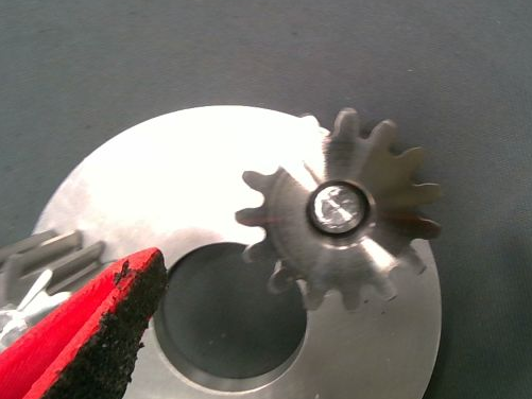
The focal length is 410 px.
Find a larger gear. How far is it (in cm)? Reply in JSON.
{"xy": [339, 218], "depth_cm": 9.6}
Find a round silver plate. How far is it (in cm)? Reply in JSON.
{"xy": [162, 186], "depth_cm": 12.9}
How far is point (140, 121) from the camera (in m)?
0.135
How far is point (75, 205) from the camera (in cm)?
13.0
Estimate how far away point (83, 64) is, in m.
0.134
